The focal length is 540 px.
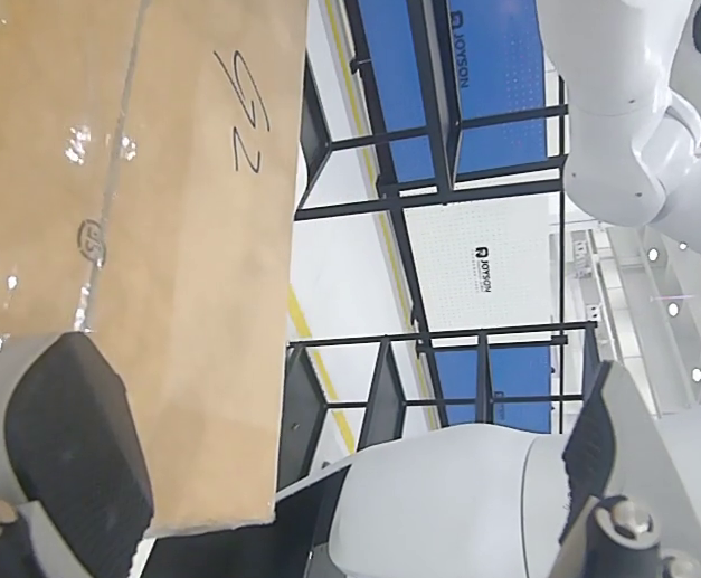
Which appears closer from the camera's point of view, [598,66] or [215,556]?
[598,66]

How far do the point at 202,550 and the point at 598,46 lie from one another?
2.499ft

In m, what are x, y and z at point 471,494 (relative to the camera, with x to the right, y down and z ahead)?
(0.108, 0.182, 0.462)

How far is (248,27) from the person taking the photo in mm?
218

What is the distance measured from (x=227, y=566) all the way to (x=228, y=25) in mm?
732

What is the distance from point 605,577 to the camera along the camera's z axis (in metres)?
0.072

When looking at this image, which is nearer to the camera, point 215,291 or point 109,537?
point 109,537

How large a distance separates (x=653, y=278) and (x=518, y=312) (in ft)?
5.472

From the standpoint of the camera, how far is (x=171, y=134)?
6.39 inches

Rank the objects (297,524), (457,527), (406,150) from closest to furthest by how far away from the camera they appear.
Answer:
1. (457,527)
2. (297,524)
3. (406,150)

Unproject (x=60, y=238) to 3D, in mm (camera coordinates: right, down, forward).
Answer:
(-64, -11, 118)

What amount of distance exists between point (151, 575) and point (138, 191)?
0.740 meters

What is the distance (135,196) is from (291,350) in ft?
6.032

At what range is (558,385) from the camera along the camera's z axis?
3.426 m

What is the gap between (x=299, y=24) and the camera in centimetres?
27.5

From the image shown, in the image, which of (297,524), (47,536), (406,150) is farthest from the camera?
(406,150)

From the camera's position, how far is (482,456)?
489 mm

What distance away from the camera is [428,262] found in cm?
360.8

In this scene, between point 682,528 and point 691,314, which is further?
point 691,314

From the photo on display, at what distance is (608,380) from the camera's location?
113 mm

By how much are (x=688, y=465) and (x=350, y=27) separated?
3020 millimetres

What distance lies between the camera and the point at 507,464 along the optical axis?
47.4cm

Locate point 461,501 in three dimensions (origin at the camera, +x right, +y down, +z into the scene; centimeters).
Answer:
(9.9, 18.9, 46.3)
